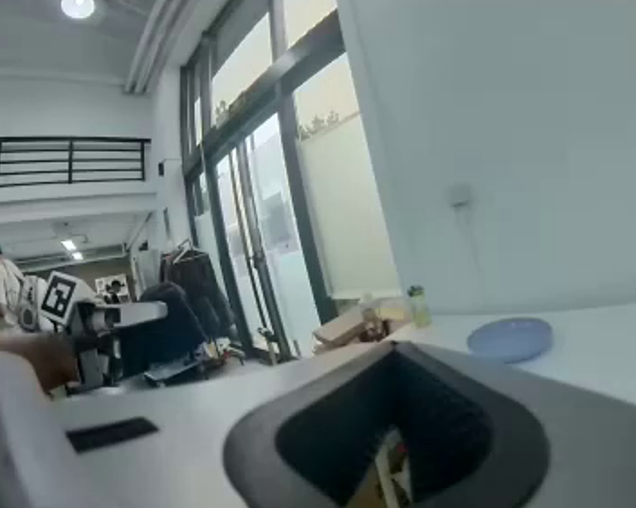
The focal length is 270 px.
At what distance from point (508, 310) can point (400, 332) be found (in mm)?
449

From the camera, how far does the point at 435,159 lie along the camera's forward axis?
978mm

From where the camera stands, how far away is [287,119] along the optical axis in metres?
2.076

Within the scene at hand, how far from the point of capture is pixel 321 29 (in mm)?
1582

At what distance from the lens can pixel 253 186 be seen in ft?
8.809

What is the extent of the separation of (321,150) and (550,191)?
5.127ft

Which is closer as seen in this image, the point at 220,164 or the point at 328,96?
the point at 328,96

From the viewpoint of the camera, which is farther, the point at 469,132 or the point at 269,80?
the point at 269,80

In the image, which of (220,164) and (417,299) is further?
(220,164)

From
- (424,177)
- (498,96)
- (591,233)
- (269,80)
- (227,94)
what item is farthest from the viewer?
(227,94)

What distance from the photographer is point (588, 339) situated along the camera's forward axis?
508mm

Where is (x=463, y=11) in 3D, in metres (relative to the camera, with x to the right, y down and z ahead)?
(0.529, -0.977, 0.718)

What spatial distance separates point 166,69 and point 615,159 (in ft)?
19.154

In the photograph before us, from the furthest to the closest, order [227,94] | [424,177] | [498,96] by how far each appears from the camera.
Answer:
[227,94]
[424,177]
[498,96]

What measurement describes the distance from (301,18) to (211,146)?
182.5 centimetres

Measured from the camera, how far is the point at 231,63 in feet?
9.460

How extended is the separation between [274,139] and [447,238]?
5.991 feet

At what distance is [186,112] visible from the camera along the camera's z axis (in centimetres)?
405.2

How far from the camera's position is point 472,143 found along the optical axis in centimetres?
84.7

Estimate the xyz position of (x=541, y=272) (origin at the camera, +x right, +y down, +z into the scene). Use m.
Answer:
(0.775, 0.098, 0.759)

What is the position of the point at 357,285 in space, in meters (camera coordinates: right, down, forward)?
(0.266, 0.221, 1.884)

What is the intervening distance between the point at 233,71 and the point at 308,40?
1591 millimetres

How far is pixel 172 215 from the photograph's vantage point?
4137 mm
